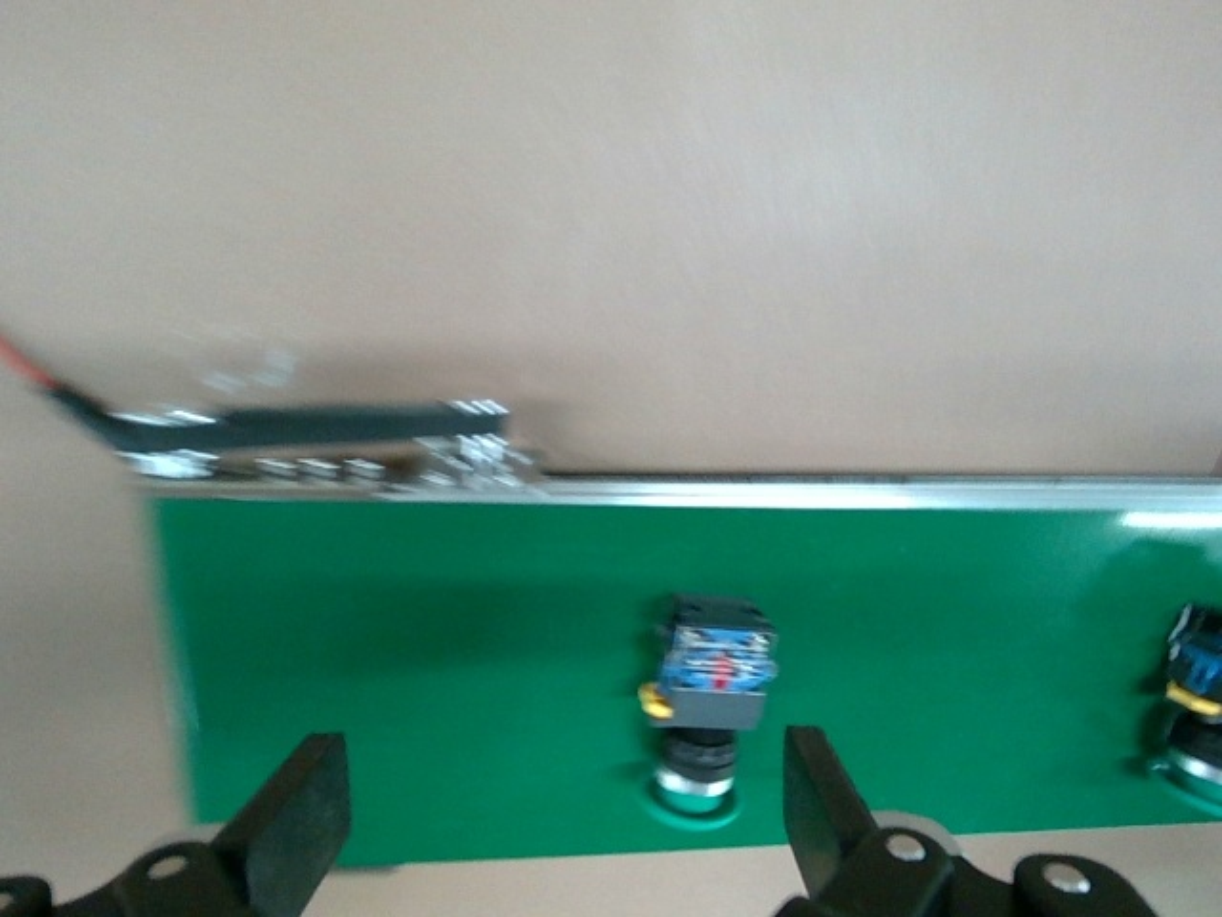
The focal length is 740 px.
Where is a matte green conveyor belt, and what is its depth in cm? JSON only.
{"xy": [974, 650], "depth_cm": 29.1}
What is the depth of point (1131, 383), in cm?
34.8
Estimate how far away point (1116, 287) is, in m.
0.34
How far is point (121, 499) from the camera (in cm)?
30.9
